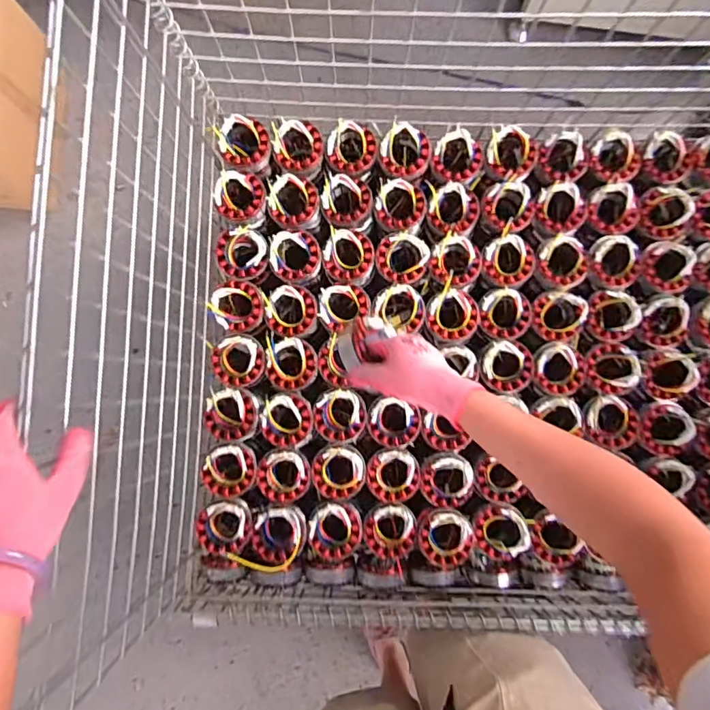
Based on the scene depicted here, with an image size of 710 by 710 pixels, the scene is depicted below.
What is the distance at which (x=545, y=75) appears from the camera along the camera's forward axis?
2.319 ft

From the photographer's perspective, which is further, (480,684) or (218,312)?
(218,312)

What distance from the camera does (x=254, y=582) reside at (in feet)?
2.683

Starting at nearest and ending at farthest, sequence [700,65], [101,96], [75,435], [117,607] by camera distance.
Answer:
[75,435], [101,96], [117,607], [700,65]

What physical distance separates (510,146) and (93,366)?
747 mm

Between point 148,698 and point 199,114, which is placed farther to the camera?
point 148,698

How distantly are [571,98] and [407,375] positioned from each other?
562mm

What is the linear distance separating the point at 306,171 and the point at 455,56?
0.300 metres

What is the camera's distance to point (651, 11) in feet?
1.887

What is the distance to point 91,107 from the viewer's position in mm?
474

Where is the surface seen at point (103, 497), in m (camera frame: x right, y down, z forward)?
(-0.260, 0.147, 0.510)

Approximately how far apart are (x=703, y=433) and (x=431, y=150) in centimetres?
64.3

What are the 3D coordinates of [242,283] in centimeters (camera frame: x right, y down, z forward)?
(-18.6, -11.9, 81.8)

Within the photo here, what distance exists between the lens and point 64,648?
17.91 inches

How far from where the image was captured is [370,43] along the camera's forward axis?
63.6 cm

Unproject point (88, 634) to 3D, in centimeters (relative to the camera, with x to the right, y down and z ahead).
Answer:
(-26.8, 28.1, 49.5)

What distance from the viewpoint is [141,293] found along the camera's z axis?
1.897ft

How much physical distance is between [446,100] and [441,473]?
0.622 meters

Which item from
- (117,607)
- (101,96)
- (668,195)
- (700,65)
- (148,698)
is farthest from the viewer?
(148,698)

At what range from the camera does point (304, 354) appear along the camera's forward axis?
0.809 meters

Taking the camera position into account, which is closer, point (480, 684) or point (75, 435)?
point (75, 435)

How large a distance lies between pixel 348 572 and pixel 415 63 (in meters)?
0.787

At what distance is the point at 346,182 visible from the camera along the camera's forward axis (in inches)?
32.37
